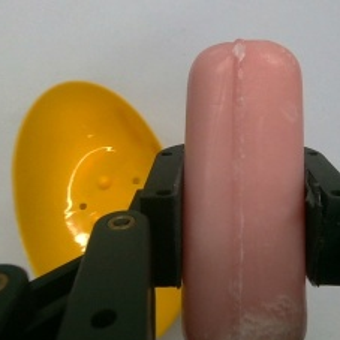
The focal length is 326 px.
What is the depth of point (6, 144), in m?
0.204
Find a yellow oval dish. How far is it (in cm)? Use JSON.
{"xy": [81, 180], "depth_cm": 17.6}
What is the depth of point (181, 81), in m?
0.227
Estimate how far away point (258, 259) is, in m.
0.077
